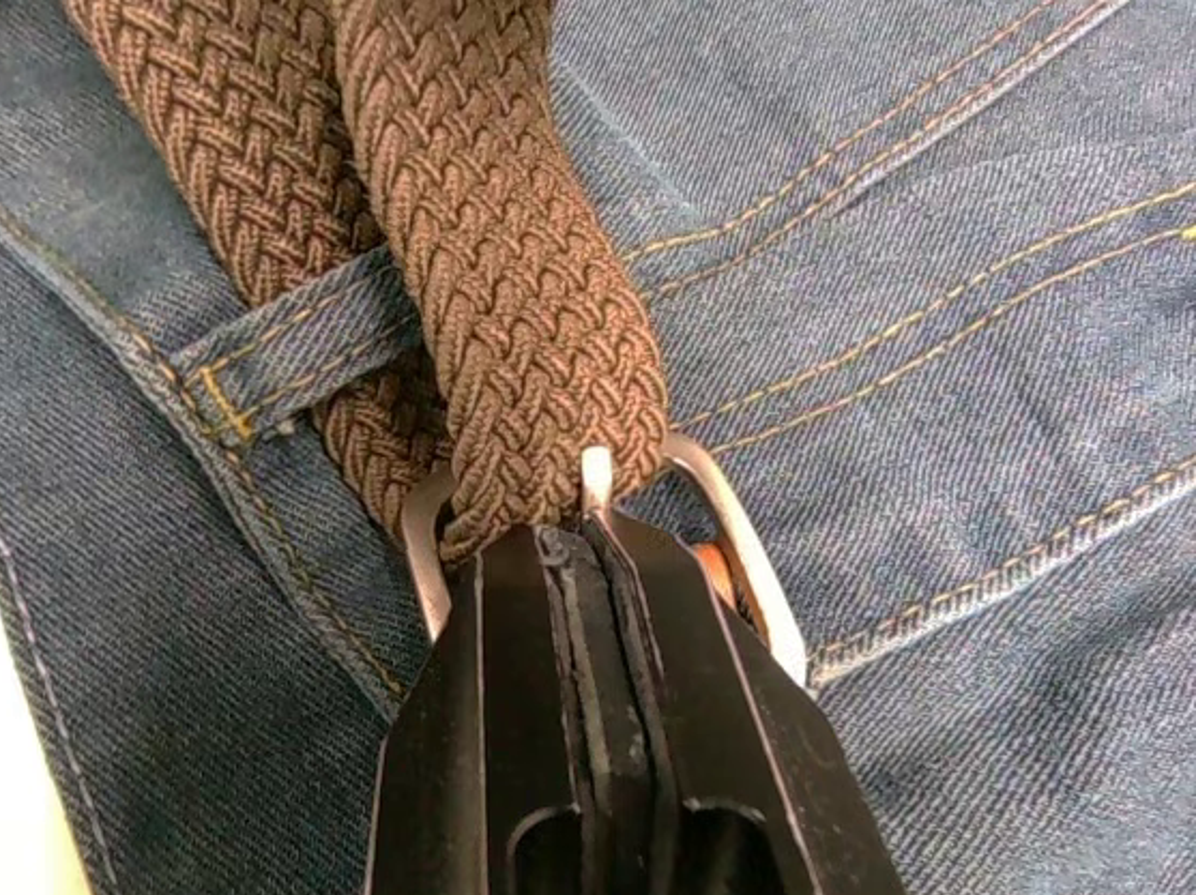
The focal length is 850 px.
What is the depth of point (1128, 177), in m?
0.151
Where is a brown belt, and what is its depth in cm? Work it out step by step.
Position in the image: (316, 127)
Edge pixels: (251, 302), (552, 124)
Apparent size = √((552 - 251)² + (302 - 124)²) = 350 px
Physical size ≈ 4.5 cm
Distance from the camera = focal length × physical size / apparent size = 850 × 4.5 / 350 = 10.9 cm
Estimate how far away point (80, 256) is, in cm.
12.1
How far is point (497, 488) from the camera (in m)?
0.092
